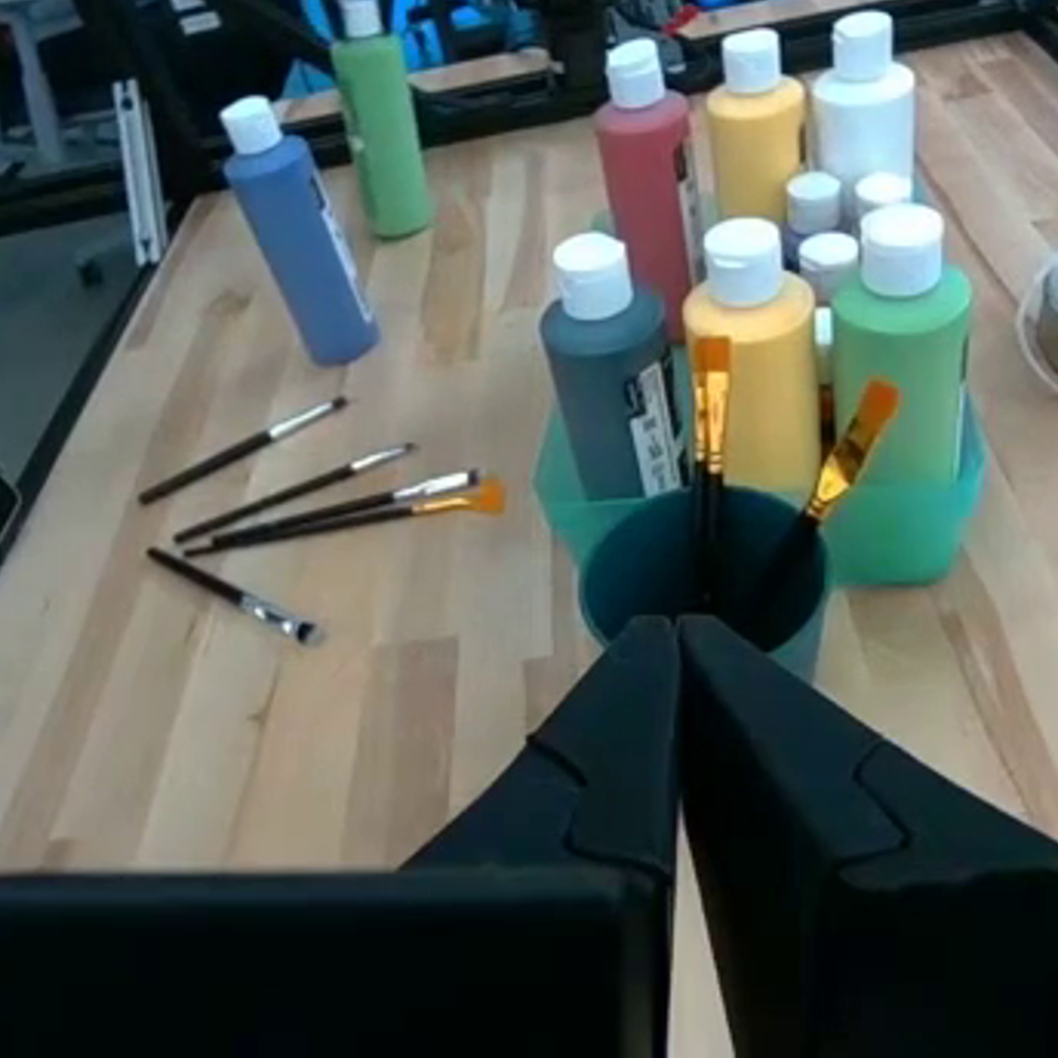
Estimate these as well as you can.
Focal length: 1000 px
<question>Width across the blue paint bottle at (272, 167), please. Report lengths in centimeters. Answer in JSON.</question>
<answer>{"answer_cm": 4.7}</answer>
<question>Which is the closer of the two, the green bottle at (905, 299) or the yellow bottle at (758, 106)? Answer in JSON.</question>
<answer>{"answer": "green bottle"}</answer>
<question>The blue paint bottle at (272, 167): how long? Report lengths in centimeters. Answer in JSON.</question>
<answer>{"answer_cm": 16.5}</answer>
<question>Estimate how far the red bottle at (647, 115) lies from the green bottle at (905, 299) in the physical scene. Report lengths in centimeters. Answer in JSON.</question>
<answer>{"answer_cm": 21.1}</answer>
